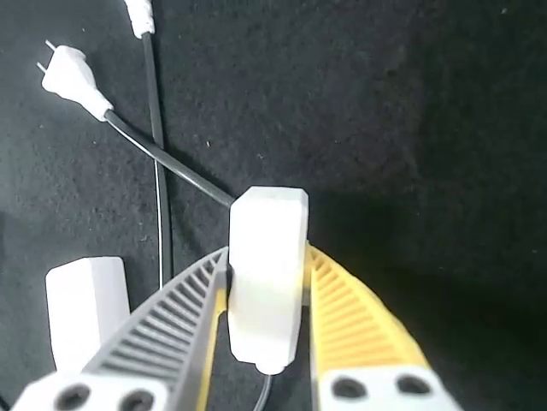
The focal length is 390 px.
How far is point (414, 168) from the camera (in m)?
0.138
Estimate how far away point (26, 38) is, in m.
0.229
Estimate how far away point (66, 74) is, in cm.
19.5
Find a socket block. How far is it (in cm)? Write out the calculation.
Pixel: (267, 274)
Opposite edges: (231, 279), (302, 282)
Apparent size = sqrt((302 - 231)^2 + (282 - 279)^2) = 71 px
Physical size ≈ 2.1 cm
Distance = focal length * physical size / apparent size = 390 * 2.1 / 71 = 11.5 cm
